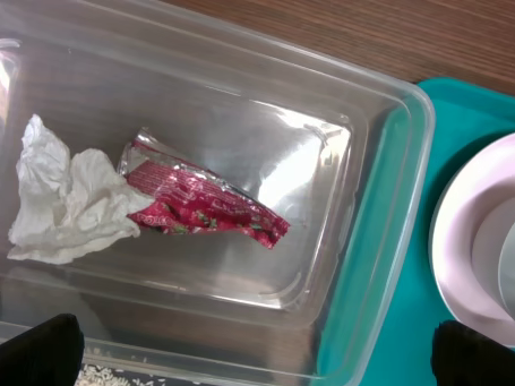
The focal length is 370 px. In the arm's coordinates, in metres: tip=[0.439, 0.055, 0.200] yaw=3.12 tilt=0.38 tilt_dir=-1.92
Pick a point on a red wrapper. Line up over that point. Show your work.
Red wrapper: at (202, 205)
Spot straight below the gripper: (227, 229)
Error right in the picture ≈ -0.018 m
Error up in the picture ≈ 0.018 m
Picture right, in the arm's axes = (cos(yaw), sin(yaw)) = (cos(3.12), sin(3.12)) = (-1.000, 0.022)
Picture up, in the arm's axes = (-sin(yaw), cos(yaw)) = (-0.022, -1.000)
Move = error right × picture right + error up × picture up = -0.018 × (-1.000, 0.022) + 0.018 × (-0.022, -1.000) = (0.018, -0.018) m
New position = tip + move = (0.439, 0.055) + (0.018, -0.018) = (0.457, 0.037) m
Length of the move = √(0.018² + (-0.018)²) = 0.025 m
Lined up before the move (within 0.02 m)? 0.025 ≥ 0.02, so no
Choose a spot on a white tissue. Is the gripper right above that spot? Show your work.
White tissue: at (78, 199)
Spot straight below the gripper: (227, 229)
Error right in the picture ≈ -0.098 m
Error up in the picture ≈ 0.023 m
Picture right, in the arm's axes = (cos(yaw), sin(yaw)) = (cos(3.12), sin(3.12)) = (-1.000, 0.022)
Picture up, in the arm's axes = (-sin(yaw), cos(yaw)) = (-0.022, -1.000)
Move = error right × picture right + error up × picture up = -0.098 × (-1.000, 0.022) + 0.023 × (-0.022, -1.000) = (0.097, -0.025) m
New position = tip + move = (0.439, 0.055) + (0.097, -0.025) = (0.536, 0.030) m
Length of the move = √(0.097² + (-0.025)²) = 0.100 m
Lined up (within 0.02 m)? 0.100 ≥ 0.02, so no
